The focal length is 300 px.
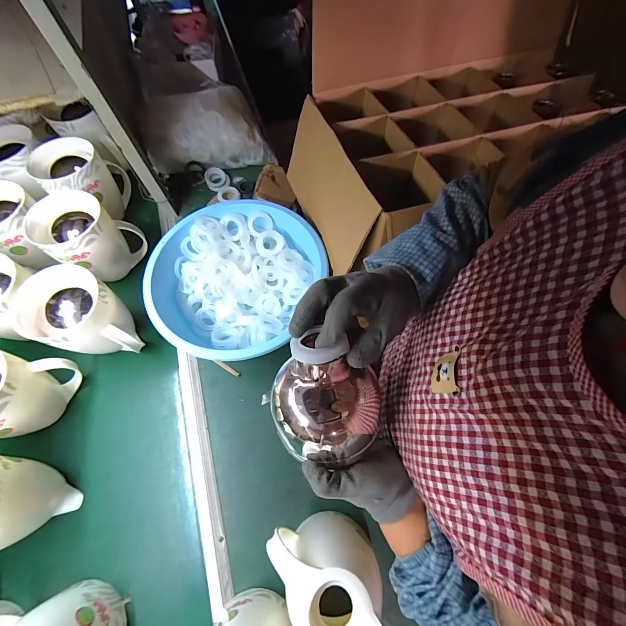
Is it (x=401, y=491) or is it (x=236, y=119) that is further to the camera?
(x=236, y=119)

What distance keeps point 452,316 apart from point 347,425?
15.5 centimetres

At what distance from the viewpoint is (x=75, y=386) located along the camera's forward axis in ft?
2.181

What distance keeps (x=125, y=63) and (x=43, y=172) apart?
20.94 inches

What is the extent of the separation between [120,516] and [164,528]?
0.093 meters

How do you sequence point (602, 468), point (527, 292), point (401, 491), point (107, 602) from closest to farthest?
point (602, 468) → point (527, 292) → point (401, 491) → point (107, 602)

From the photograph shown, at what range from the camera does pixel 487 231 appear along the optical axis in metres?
0.354

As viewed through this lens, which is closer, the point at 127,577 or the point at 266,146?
the point at 127,577

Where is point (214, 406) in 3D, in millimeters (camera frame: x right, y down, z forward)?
(-210, 199, 645)

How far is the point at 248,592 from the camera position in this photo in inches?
20.00

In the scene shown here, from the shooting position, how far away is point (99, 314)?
57.2cm

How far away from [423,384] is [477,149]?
528 millimetres

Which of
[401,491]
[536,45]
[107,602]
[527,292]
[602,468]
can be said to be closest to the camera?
[602,468]

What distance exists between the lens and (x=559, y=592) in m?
0.169

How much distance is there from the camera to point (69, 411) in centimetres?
65.7

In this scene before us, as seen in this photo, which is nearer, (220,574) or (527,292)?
(527,292)

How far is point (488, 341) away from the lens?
24.6 cm

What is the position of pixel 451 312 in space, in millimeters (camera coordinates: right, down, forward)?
(141, 0, 309)

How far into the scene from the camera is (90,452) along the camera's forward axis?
63.0 centimetres

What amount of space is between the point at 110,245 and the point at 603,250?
824 mm

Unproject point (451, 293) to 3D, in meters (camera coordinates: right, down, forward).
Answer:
(0.148, -0.021, 0.323)

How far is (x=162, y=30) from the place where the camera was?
1.035 m

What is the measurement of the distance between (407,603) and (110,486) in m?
0.585
